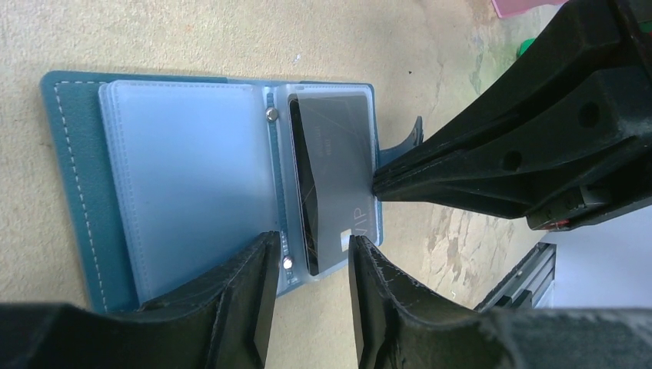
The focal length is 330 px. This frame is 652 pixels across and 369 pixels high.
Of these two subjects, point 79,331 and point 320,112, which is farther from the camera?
point 320,112

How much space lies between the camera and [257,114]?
0.145 meters

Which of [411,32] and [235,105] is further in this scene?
[411,32]

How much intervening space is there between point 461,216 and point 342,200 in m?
0.196

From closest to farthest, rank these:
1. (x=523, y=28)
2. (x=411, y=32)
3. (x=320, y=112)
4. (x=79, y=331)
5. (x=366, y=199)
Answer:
(x=79, y=331) → (x=320, y=112) → (x=366, y=199) → (x=411, y=32) → (x=523, y=28)

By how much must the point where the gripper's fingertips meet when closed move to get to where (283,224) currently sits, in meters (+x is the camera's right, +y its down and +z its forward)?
(-0.015, -0.006, 0.010)

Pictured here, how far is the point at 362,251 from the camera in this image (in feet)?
0.374

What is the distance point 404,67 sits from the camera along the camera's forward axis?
23.5cm

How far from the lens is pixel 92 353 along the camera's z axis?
0.036 m

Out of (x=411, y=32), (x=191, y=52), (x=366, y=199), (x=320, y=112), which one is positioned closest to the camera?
(x=191, y=52)

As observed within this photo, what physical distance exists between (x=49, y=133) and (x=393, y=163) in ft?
0.473

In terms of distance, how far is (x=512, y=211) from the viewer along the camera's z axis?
0.566ft

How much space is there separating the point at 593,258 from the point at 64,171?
2.578ft

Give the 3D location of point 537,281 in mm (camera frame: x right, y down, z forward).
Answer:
(355, 164, 564)

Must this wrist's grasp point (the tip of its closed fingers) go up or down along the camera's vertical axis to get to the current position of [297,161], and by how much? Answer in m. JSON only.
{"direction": "up", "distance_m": 0.036}

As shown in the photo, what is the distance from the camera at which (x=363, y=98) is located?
183mm

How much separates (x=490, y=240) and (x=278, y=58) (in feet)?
1.126

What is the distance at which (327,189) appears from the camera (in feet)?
0.548

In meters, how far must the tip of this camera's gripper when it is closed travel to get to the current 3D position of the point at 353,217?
0.040

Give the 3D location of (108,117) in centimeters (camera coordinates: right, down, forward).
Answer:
(-7.0, -2.2, 10.3)

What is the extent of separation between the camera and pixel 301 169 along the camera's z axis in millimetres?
157

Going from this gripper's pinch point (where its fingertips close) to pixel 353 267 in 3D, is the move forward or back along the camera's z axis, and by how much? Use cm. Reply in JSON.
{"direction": "back", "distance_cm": 2.2}

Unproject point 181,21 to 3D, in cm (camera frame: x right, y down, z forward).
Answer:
(-5.7, -6.3, 12.5)

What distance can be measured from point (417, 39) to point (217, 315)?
0.785 ft

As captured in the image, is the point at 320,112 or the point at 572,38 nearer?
the point at 572,38

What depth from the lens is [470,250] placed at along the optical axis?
0.351m

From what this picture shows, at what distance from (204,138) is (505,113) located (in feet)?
0.396
